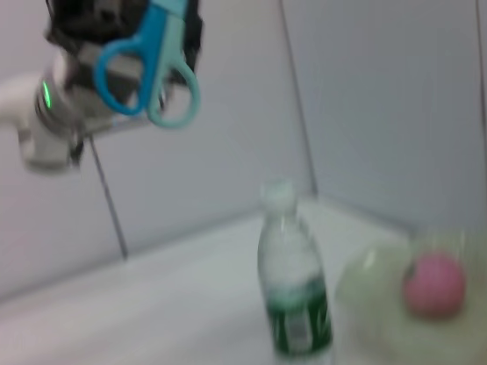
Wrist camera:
The width of the peach is 0.060 m.
The bottle at (294,290) and the plate at (382,290) sit about 0.159 m from each other.
Comparing how far the plate and the bottle are from the camera, the nearer is the bottle.
